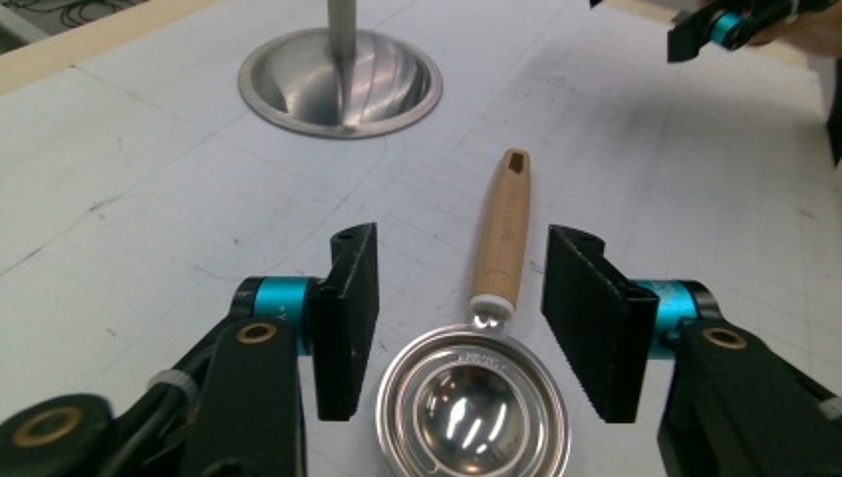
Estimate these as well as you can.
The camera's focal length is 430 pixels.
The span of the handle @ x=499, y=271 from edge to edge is 2.2 centimeters.
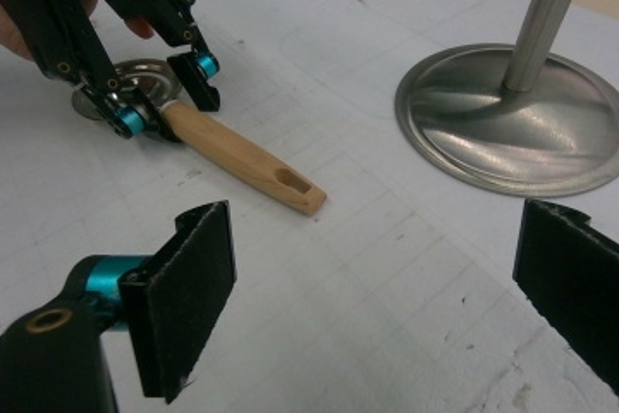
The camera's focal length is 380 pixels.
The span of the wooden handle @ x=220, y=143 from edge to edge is 1.9 centimeters.
